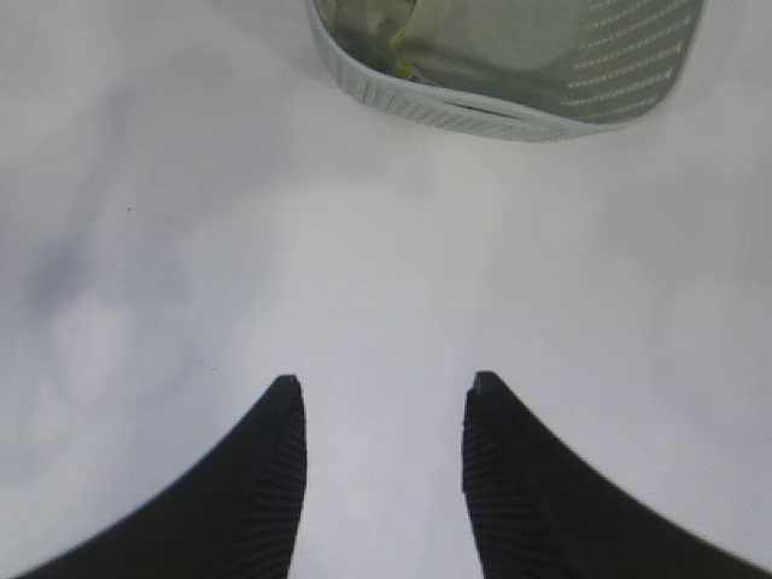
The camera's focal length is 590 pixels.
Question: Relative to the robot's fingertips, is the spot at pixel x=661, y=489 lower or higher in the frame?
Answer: lower

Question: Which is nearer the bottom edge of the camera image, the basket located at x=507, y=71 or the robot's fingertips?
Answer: the robot's fingertips

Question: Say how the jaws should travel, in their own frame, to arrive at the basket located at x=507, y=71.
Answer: right: 71 mm, then up: 37 mm, then forward: 231 mm

